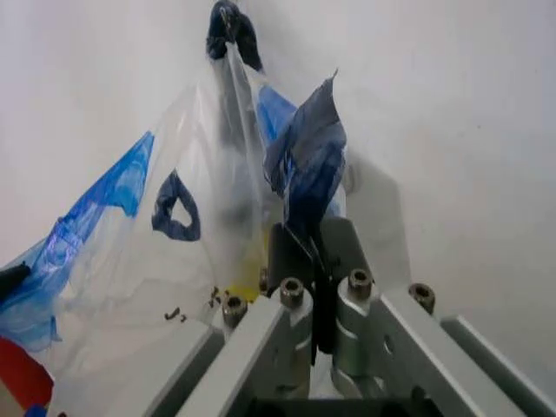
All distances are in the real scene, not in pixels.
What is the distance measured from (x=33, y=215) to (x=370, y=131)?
63.9cm

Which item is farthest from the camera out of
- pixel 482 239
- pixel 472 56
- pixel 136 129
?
pixel 136 129

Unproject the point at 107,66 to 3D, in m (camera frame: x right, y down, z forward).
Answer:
(-0.240, -0.153, 0.402)

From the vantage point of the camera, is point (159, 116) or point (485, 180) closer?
point (485, 180)

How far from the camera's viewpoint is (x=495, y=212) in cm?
34.2

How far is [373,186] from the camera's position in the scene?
1.190 ft

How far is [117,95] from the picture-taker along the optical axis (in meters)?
0.414

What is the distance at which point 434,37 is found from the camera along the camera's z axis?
29.6cm

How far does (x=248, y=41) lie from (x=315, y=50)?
0.260ft

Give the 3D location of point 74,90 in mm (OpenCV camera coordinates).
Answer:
(-309, -136, 430)

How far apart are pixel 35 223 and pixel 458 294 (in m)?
0.763

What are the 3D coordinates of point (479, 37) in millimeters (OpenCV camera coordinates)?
(209, -131, 286)

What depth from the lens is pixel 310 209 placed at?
0.116 m

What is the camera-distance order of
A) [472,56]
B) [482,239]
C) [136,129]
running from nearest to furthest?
[472,56]
[482,239]
[136,129]

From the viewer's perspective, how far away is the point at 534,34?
27.5 cm

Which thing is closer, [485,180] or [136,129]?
[485,180]

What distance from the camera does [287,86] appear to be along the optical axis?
0.350 metres

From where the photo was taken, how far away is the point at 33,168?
51.0cm

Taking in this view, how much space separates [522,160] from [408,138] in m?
0.123

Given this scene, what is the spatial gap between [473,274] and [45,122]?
677 mm

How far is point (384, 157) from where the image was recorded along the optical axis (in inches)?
13.80

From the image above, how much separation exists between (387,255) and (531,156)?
178 millimetres

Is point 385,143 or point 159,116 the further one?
point 159,116
